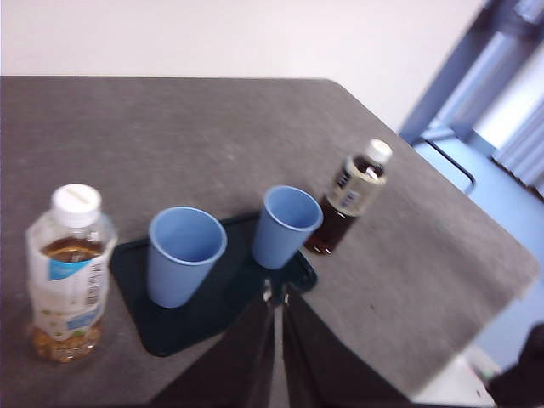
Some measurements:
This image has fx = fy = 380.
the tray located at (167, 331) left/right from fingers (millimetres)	132 left
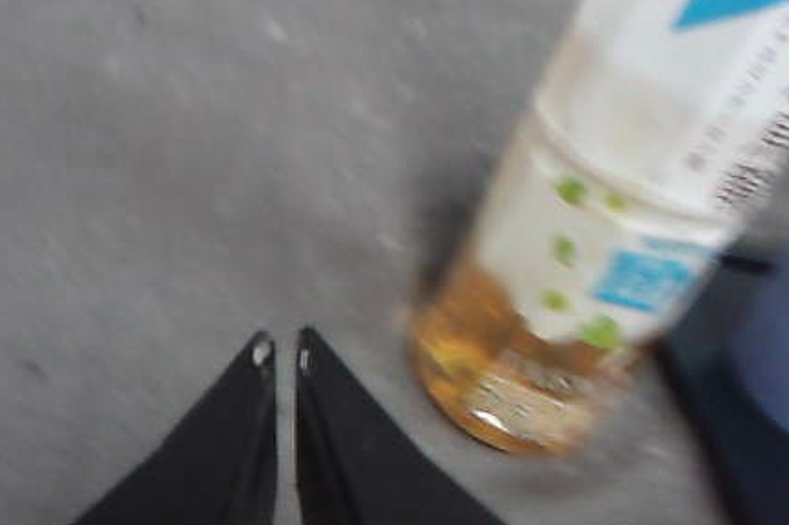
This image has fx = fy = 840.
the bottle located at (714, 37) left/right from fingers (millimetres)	94 right
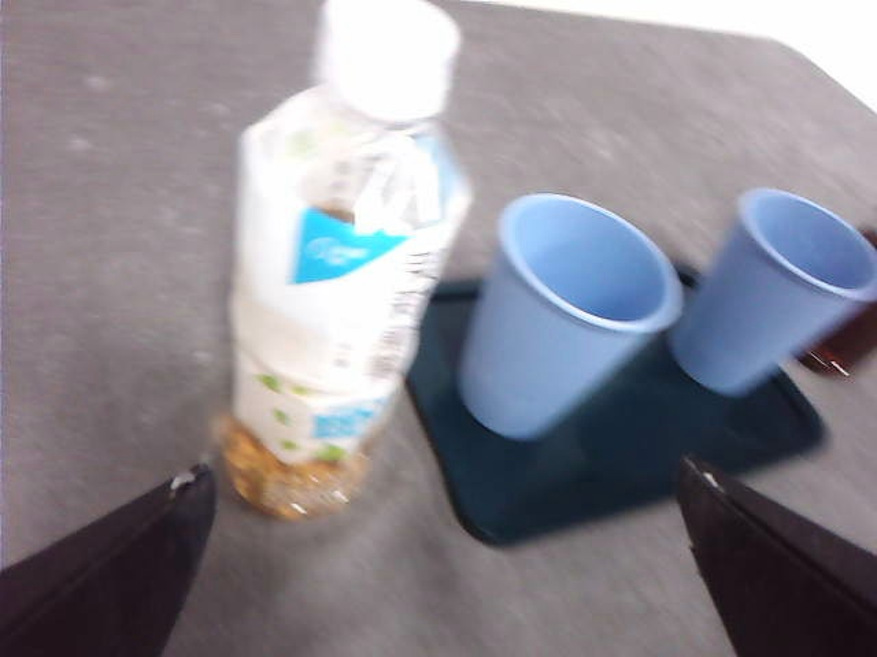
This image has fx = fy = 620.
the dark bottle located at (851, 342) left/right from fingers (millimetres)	278 right
